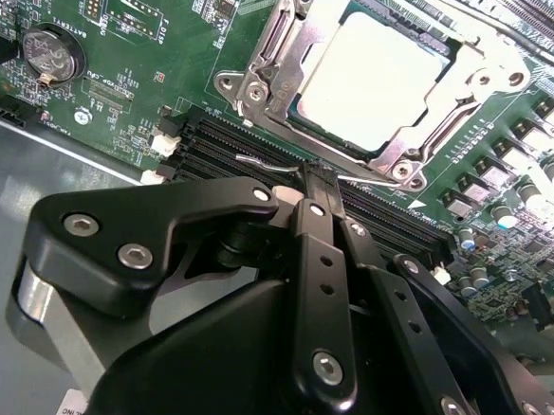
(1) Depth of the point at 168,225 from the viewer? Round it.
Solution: 9 centimetres
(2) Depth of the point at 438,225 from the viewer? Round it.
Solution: 18 centimetres
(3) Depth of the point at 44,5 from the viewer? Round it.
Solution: 14 centimetres
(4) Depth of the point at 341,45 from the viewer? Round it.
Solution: 13 centimetres
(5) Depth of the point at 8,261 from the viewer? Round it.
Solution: 14 centimetres
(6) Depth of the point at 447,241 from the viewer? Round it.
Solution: 18 centimetres
